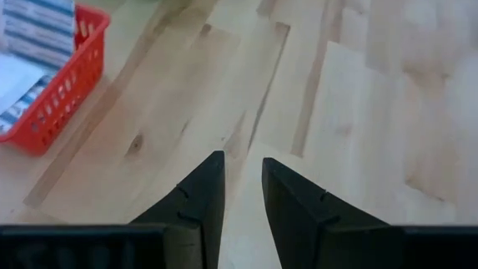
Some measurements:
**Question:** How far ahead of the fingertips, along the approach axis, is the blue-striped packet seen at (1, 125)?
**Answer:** about 75 millimetres

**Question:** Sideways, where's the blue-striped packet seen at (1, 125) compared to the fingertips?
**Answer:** left: 160 millimetres

